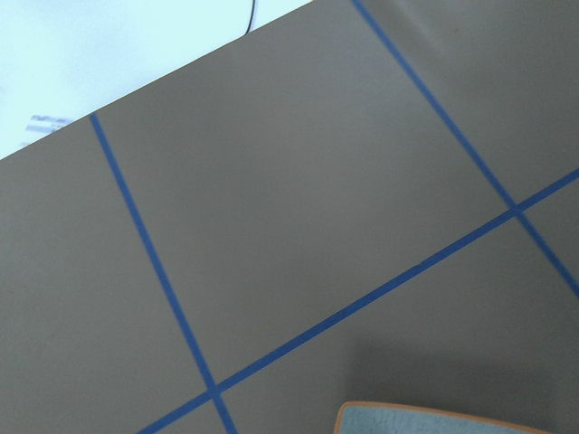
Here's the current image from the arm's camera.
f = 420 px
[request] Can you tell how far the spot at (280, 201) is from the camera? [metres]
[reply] approximately 0.527 metres
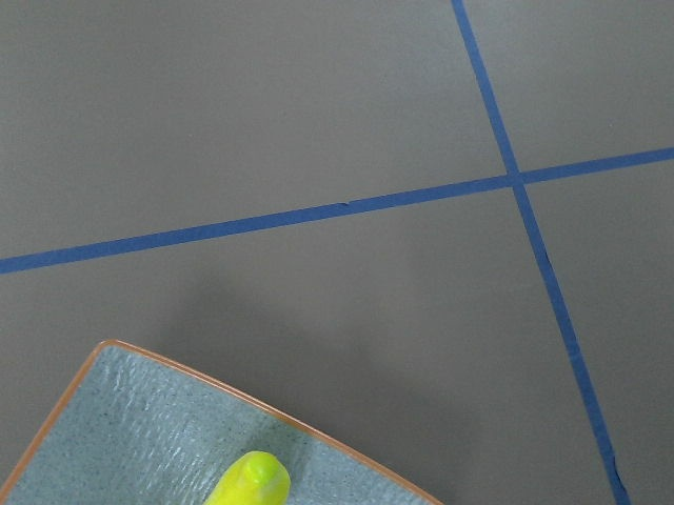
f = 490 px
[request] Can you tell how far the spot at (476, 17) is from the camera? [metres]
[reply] approximately 0.416 metres
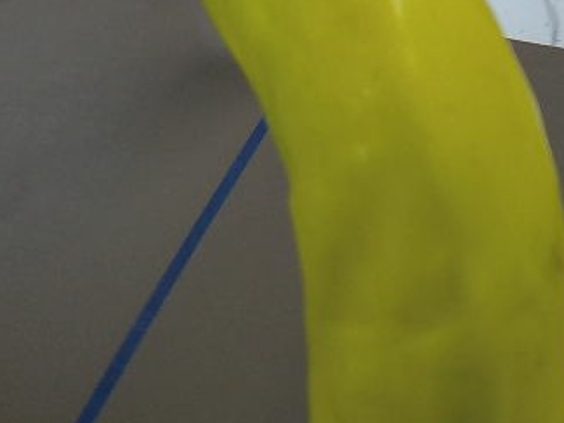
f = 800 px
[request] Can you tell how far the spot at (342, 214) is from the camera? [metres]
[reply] approximately 0.114 metres
